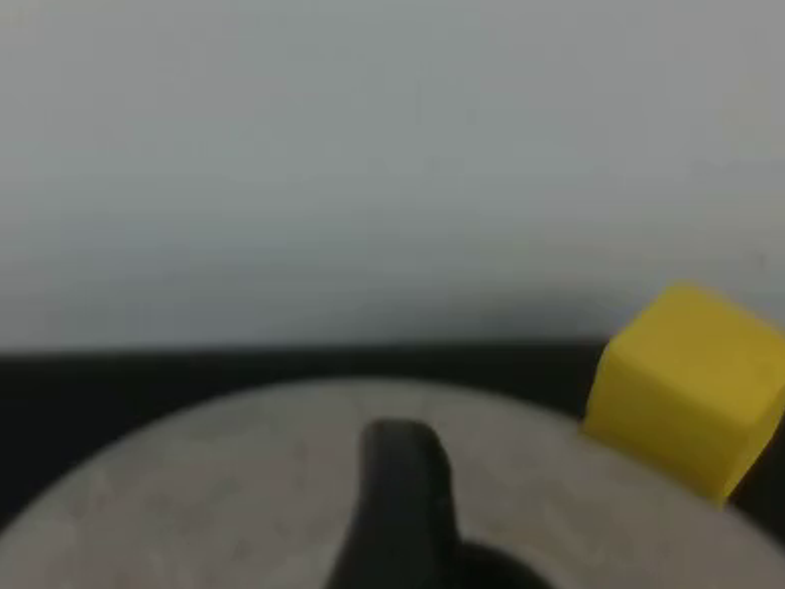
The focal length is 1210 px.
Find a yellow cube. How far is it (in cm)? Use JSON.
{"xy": [691, 392], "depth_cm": 28.5}
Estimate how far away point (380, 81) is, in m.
0.310
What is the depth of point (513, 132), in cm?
32.1
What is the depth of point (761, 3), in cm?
29.9
